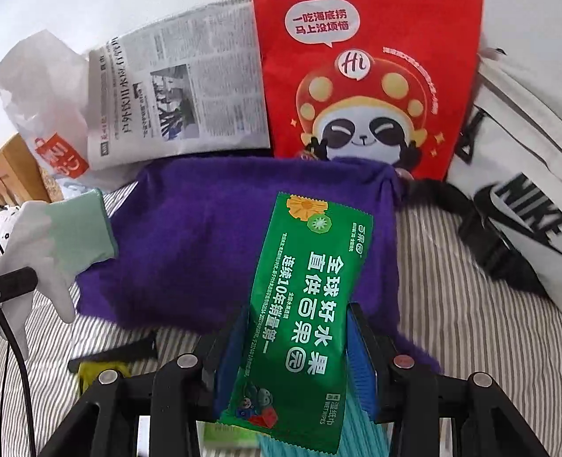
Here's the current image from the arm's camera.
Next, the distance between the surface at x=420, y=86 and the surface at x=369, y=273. About 0.198 meters, straight-line.
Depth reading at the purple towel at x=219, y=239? 0.299 meters.
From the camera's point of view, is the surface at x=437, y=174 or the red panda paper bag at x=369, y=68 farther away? The surface at x=437, y=174 is the farther one.
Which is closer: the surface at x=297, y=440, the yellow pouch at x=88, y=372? It looks like the surface at x=297, y=440 is nearer.
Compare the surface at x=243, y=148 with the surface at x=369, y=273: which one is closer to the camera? Closer: the surface at x=369, y=273
